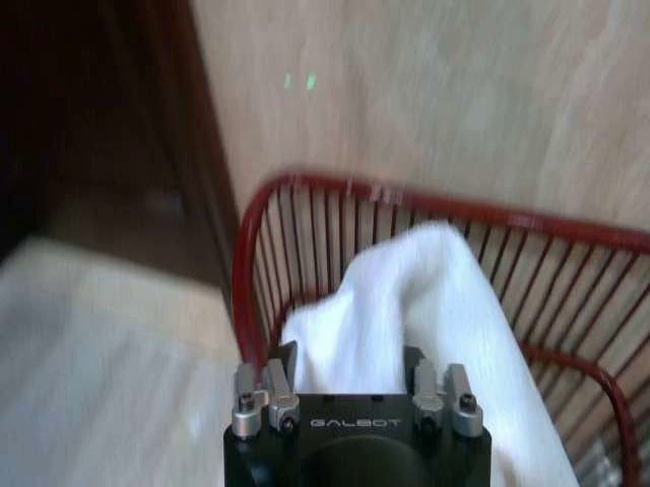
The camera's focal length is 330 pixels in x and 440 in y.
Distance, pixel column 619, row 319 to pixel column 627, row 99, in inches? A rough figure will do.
around 7 inches
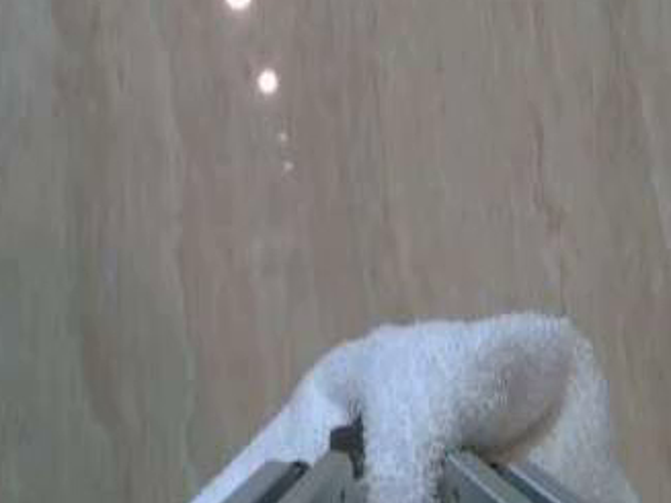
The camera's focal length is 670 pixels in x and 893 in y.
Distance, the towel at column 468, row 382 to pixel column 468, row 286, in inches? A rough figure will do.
around 8 inches
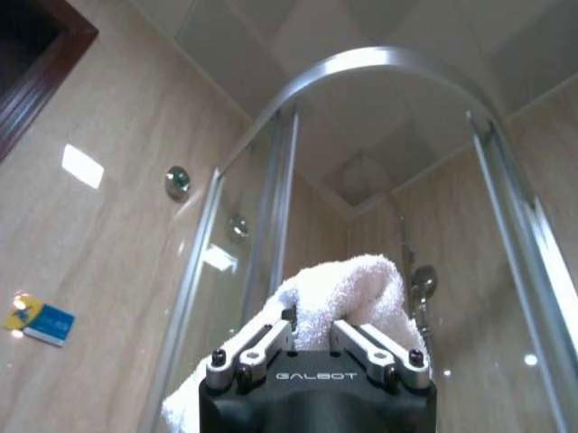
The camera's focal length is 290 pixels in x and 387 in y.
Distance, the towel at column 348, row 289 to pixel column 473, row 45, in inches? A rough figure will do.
around 48 inches
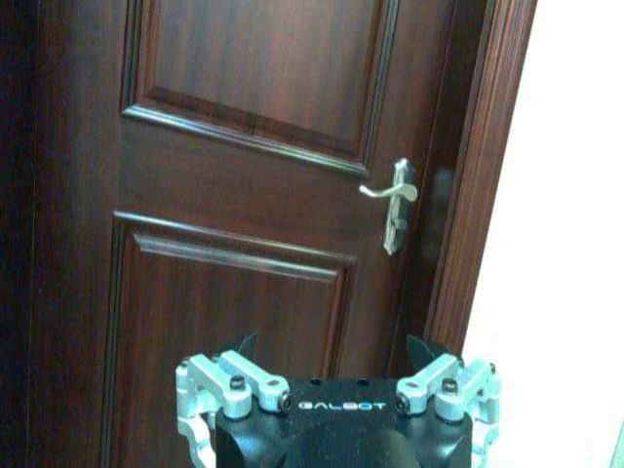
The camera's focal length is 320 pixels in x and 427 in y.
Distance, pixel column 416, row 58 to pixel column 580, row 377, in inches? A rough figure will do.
around 25 inches
